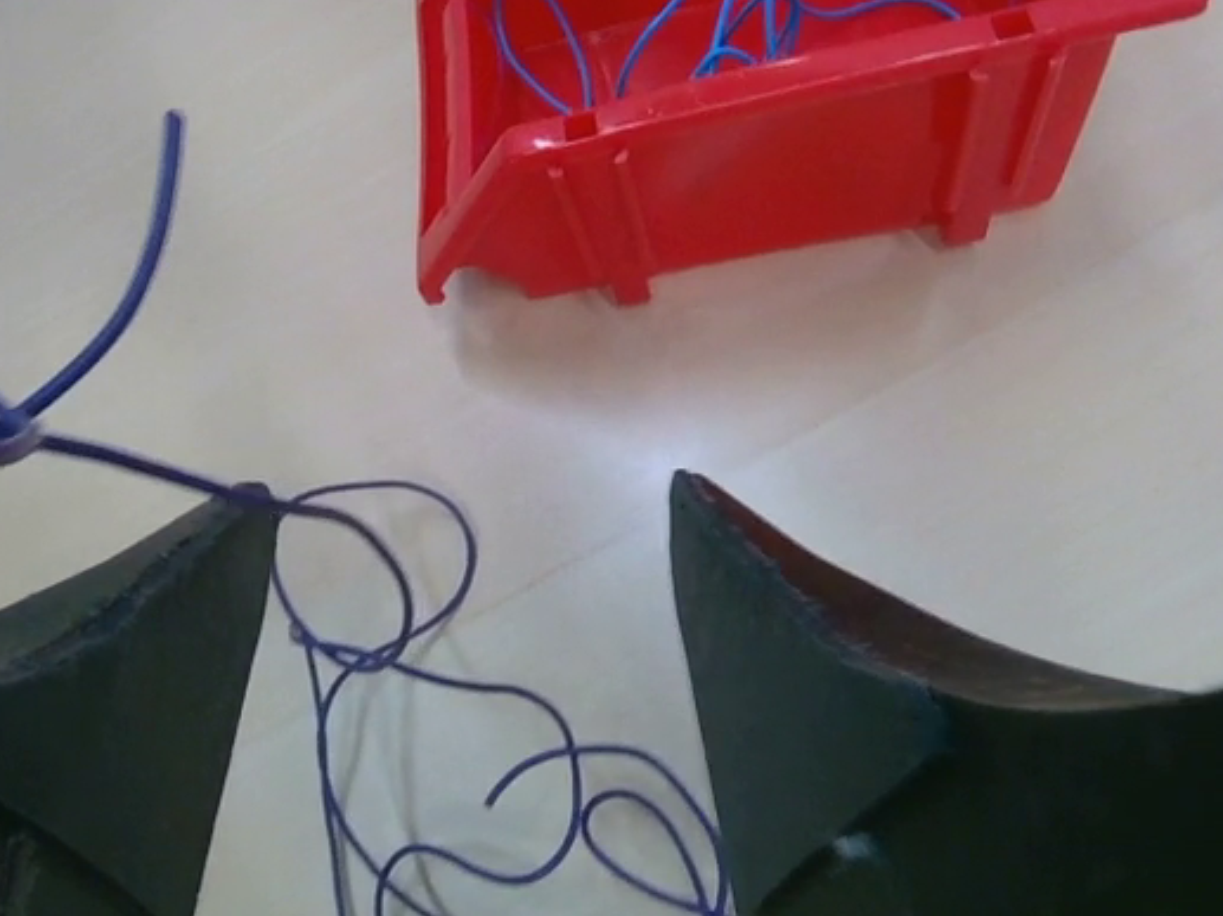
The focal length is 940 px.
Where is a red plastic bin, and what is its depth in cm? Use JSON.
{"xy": [909, 117], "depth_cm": 20.6}
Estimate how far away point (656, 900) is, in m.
0.206
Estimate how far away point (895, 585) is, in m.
0.220
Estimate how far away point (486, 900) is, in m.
0.216
